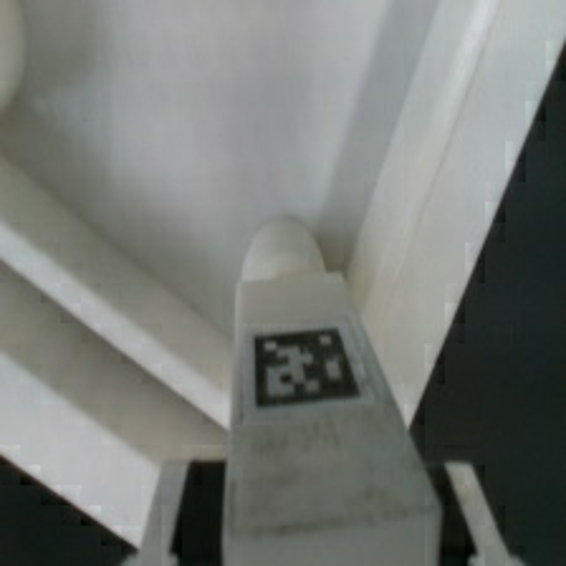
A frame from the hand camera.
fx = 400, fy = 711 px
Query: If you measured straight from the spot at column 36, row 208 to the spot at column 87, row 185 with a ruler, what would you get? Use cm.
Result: Roughly 1.6cm in a straight line.
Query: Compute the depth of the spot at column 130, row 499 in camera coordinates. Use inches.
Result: The camera is 5.3in from the spot at column 130, row 499.
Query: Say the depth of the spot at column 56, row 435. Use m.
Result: 0.131m or so.
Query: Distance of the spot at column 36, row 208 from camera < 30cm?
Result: Yes
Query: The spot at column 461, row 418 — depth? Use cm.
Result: It's 16.7cm away.
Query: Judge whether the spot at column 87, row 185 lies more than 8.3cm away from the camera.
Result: Yes
